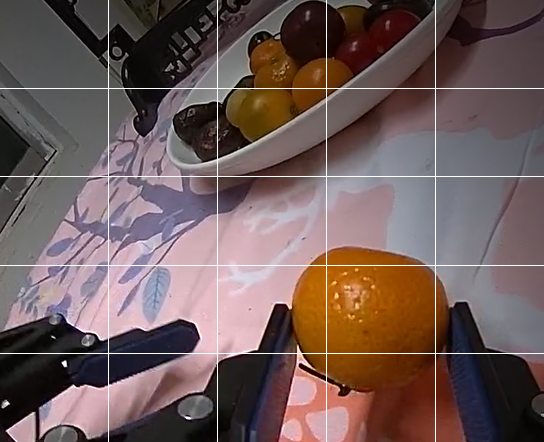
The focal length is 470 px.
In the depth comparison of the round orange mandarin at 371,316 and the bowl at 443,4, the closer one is the round orange mandarin.
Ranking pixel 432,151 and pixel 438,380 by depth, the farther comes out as pixel 432,151.
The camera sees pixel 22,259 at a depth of 130 centimeters.
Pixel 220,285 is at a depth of 26 centimeters.
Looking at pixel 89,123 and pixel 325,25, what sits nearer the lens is pixel 325,25.
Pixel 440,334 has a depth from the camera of 11 centimeters.
